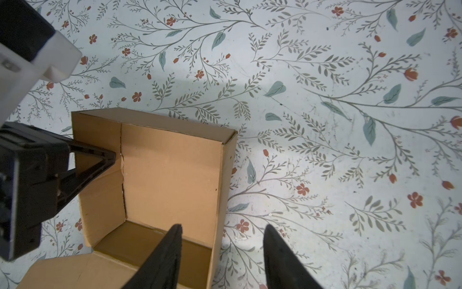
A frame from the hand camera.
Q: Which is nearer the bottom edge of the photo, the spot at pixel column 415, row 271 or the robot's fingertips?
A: The spot at pixel column 415, row 271
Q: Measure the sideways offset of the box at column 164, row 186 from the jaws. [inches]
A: 3.2 inches left
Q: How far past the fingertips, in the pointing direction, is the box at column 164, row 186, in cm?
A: About 10.5 centimetres
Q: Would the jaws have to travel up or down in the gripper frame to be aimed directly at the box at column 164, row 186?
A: Down
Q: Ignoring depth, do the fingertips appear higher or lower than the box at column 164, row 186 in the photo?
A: Lower
